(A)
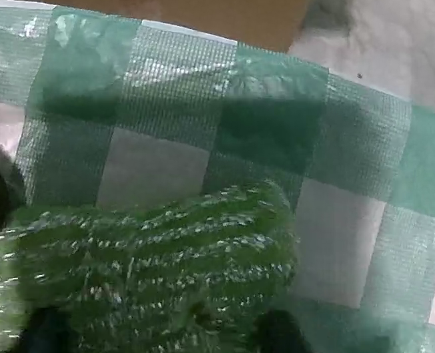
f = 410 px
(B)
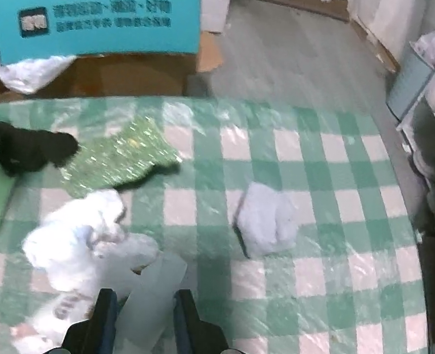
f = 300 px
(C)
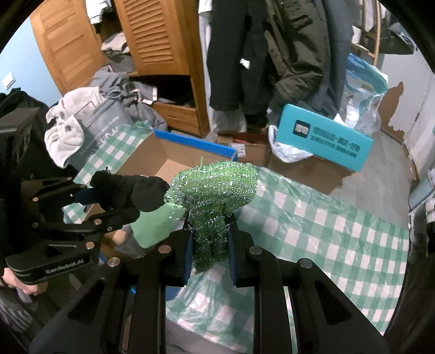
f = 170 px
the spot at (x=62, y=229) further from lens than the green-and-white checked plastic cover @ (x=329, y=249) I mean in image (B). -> No.
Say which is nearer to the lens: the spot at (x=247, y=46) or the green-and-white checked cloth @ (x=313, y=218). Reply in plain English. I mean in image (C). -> Looks like the green-and-white checked cloth @ (x=313, y=218).
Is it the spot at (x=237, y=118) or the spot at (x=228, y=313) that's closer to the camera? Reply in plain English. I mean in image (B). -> The spot at (x=228, y=313), it seems.
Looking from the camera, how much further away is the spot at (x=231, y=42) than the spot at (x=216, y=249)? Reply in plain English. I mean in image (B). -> Approximately 32.9 inches.
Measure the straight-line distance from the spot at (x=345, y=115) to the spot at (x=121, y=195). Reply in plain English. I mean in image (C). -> roughly 24.1 inches
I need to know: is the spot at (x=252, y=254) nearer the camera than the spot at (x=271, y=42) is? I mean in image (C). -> Yes.
